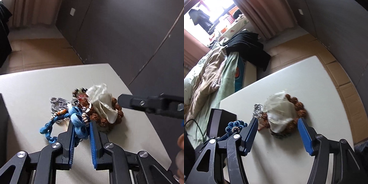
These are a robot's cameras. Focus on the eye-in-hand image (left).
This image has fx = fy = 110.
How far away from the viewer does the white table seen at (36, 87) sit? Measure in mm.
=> 208
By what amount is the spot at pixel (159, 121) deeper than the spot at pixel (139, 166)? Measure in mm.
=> 515
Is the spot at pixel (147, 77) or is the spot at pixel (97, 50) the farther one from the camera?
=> spot at pixel (97, 50)
